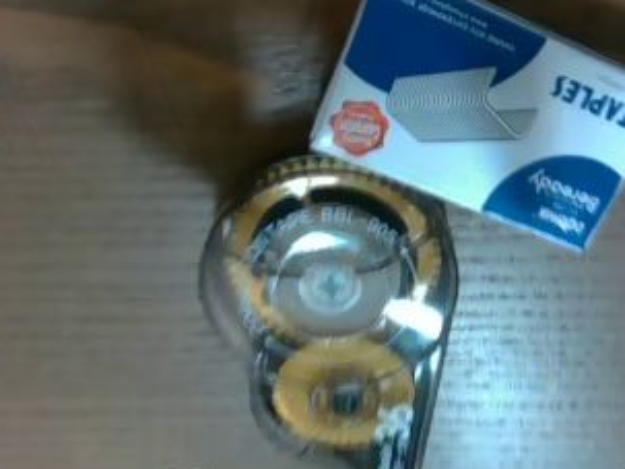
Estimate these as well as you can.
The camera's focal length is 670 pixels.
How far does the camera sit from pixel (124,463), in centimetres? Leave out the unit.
16.5
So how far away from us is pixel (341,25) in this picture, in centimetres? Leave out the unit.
11.5
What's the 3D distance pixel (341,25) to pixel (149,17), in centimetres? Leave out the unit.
3.2
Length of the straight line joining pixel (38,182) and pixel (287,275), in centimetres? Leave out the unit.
5.0
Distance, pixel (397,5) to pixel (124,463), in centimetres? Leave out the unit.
12.4
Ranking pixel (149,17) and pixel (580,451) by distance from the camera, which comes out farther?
pixel (580,451)
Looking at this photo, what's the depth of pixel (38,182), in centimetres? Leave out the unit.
13.3
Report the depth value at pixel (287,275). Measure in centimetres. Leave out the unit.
12.2
